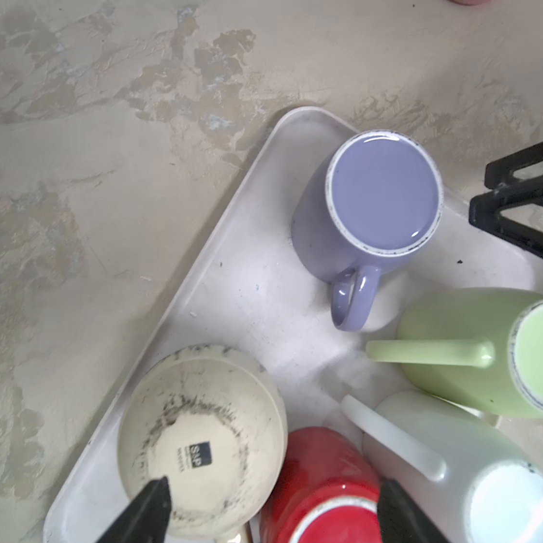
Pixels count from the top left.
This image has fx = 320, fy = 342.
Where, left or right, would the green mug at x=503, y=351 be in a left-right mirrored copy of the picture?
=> left
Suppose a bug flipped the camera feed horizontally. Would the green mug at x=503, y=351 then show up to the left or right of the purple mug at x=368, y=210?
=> left
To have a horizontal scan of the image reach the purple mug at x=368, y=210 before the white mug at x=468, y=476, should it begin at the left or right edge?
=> left
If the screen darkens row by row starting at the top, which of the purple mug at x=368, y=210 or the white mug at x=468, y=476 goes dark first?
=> the purple mug
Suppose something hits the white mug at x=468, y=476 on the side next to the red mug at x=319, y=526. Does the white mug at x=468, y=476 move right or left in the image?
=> right
